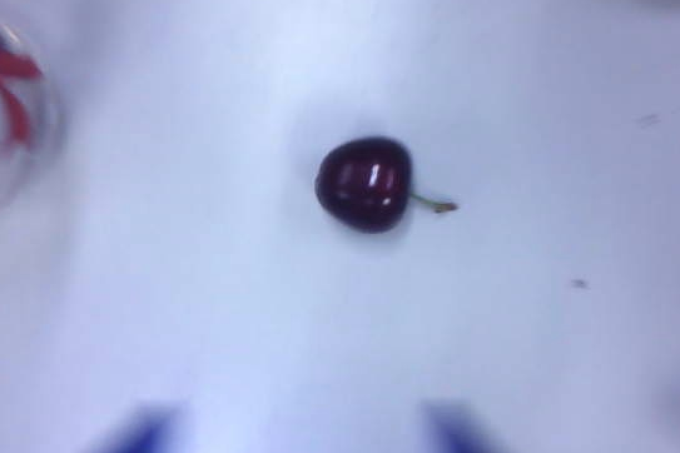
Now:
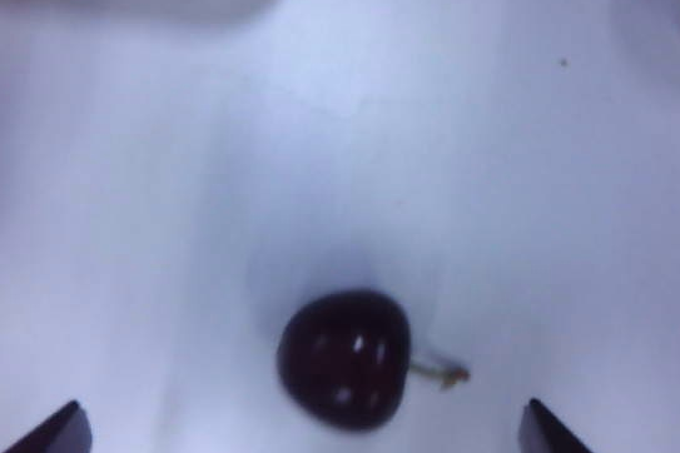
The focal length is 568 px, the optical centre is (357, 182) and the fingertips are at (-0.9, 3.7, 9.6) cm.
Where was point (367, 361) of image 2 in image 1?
[381, 179]
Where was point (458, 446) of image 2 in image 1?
[450, 260]
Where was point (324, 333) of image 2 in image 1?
[350, 163]
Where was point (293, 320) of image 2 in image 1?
[327, 157]
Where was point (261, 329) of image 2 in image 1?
[303, 170]
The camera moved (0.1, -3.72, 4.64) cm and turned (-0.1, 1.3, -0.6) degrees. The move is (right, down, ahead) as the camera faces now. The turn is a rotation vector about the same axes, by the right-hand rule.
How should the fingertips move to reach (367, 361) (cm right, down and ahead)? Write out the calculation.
Same point in image 1: (381, 179)
Lens distortion: small
Without the rotation = (381, 179) rotated by (0.1, -1.3, 0.6) degrees = (368, 178)
Parallax in y = 178 - 361 = -183 px
Pixels from centre = 178 - 182 = -4 px
Depth = (focal length * move down - pixels from centre * move ahead) / parallax = (568 * (-3.72) - (-4) * 4.64) / (-183) = (-2112.96 - (-18.56)) / (-183) = -2094.4 / (-183) = 11.4 cm
Right of the camera = (x - centre x) * depth / focal length = (367 - 357) * 11.4 / 568 = 0.2 cm
Down from the camera = (y - centre y) * depth / focal length = (361 - 182) * 11.4 / 568 = 3.6 cm
From the fingertips = (right, down, depth) - fingertips = (0.2, 3.6, 11.4) - (-0.9, 3.7, 9.6) = (1.1, -0.1, 1.8) cm
Would the fingertips close on that exact spot? no
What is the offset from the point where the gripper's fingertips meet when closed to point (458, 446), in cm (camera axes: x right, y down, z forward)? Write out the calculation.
Same point in image 1: (450, 260)
Lens distortion: small
Without the rotation = (450, 260) rotated by (0.1, -1.3, 0.6) degrees = (436, 260)
Parallax in y = 260 - 446 = -186 px
Pixels from centre = 260 - 182 = 78 px
Depth = (focal length * move down - pixels from centre * move ahead) / parallax = (568 * (-3.72) - 78 * 4.64) / (-186) = (-2112.96 - 361.92) / (-186) = -2474.88 / (-186) = 13.3 cm
Right of the camera = (x - centre x) * depth / focal length = (458 - 357) * 13.3 / 568 = 2.4 cm
Down from the camera = (y - centre y) * depth / focal length = (446 - 182) * 13.3 / 568 = 6.2 cm
From the fingertips = (right, down, depth) - fingertips = (2.4, 6.2, 13.3) - (-0.9, 3.7, 9.6) = (3.3, 2.5, 3.7) cm
Would the fingertips close on that exact spot? no
